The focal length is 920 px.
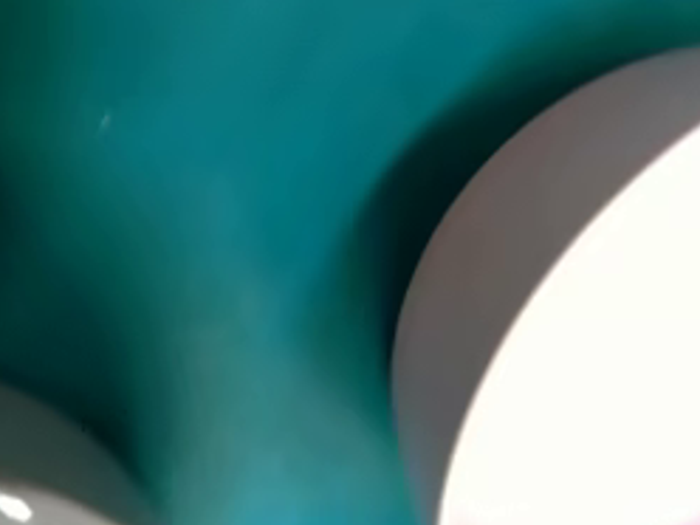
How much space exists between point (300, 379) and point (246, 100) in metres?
0.051

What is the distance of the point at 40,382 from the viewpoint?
147 mm

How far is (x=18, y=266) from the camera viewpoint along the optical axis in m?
0.139

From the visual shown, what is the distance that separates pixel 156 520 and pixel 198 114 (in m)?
0.070

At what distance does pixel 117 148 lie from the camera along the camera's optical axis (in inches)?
5.41

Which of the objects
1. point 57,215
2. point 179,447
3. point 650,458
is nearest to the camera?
point 57,215

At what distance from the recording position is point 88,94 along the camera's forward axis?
0.133m

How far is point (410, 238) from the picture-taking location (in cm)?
15.9

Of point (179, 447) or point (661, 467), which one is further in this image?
point (661, 467)

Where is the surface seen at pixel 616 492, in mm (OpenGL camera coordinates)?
(48, -43, -181)

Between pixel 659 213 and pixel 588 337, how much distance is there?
0.024m

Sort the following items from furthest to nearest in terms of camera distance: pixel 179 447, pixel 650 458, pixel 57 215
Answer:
pixel 650 458
pixel 179 447
pixel 57 215

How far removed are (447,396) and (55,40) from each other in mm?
75

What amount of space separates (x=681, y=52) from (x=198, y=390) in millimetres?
95

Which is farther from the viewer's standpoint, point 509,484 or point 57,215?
point 509,484

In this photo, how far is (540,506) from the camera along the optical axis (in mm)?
175

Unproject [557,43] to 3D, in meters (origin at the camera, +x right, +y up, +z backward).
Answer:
(0.032, 0.035, -0.155)

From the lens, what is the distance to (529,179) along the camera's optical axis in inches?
5.47

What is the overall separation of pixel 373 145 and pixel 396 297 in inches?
1.10

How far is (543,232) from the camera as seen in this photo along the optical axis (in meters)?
0.123

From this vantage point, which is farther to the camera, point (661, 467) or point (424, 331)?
point (661, 467)

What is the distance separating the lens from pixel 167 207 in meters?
0.143

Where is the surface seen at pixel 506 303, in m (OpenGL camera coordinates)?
(0.019, -0.005, -0.121)
